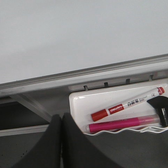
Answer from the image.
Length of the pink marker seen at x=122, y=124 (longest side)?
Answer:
129 mm
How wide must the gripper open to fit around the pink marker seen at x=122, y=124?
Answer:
16 mm
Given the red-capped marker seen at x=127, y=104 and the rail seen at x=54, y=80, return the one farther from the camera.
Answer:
the red-capped marker
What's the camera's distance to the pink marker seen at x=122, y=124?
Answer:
321 mm
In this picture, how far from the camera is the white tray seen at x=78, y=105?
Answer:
358 mm
